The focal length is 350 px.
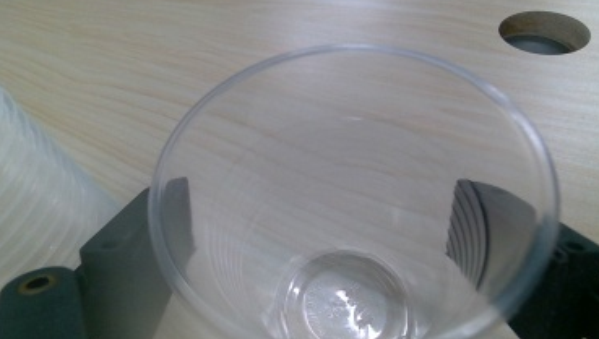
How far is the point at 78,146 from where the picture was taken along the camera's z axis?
0.214 meters

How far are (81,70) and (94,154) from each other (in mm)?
103

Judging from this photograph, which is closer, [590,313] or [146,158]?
[590,313]

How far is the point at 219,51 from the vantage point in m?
0.261

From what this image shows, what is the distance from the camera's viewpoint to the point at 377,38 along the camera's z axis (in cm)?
24.6

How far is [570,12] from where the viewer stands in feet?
0.777

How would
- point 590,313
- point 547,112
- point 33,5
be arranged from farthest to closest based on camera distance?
point 33,5 → point 547,112 → point 590,313

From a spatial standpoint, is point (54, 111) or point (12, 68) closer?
point (54, 111)

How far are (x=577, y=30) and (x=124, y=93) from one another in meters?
0.302

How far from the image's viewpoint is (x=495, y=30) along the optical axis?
23.5 cm

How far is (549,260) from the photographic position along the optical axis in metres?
0.069

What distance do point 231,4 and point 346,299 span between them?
0.901 ft

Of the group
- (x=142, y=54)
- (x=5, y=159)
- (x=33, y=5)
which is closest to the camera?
(x=5, y=159)

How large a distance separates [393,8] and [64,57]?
266mm

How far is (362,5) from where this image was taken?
276 millimetres

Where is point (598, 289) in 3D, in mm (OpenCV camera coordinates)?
(57, 23, 68)

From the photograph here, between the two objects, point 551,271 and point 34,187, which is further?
point 34,187

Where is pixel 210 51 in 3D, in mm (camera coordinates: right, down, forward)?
(-67, -88, 262)

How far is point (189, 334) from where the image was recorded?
136 millimetres

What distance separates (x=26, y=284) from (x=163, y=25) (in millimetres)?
286

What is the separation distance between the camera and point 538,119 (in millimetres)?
183

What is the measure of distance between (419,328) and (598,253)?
5.4 centimetres

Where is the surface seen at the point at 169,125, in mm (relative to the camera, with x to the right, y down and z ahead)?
(-80, -27, 216)
